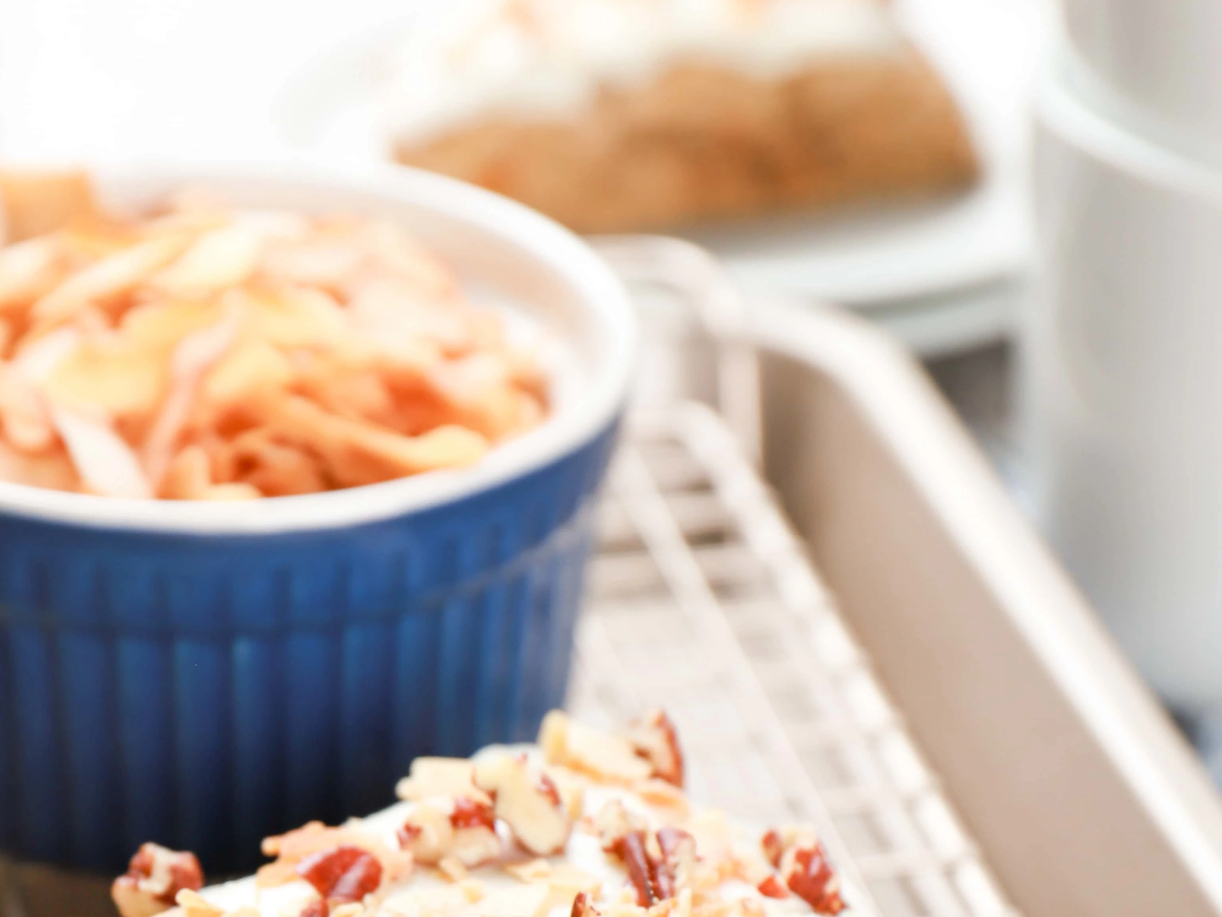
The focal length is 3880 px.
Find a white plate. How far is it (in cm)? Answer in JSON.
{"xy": [828, 243], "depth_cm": 56.3}
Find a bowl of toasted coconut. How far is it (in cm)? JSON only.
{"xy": [188, 489], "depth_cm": 40.6}
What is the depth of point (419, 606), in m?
0.416
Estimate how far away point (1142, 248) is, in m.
0.450
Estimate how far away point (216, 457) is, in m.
0.410
